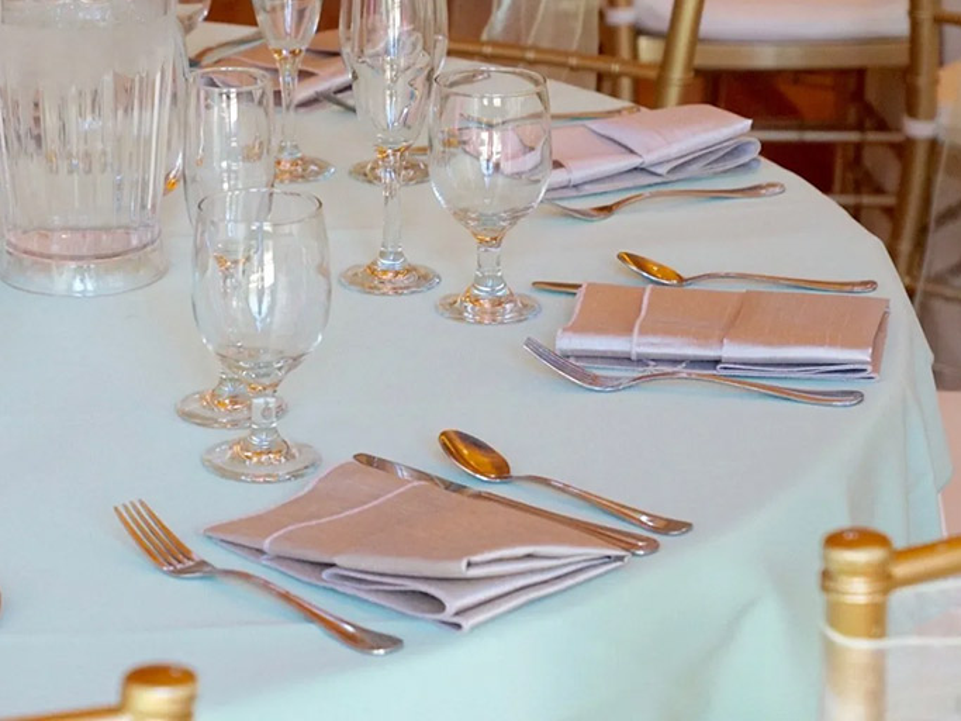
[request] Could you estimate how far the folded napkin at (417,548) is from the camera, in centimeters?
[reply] 173.4
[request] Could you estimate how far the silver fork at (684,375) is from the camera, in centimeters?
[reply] 198.7
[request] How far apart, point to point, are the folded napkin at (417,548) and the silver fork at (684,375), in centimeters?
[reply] 32.0
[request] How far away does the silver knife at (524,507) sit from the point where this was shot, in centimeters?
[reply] 180.4
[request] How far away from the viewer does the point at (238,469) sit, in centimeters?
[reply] 187.2
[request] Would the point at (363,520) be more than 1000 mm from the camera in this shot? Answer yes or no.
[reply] yes
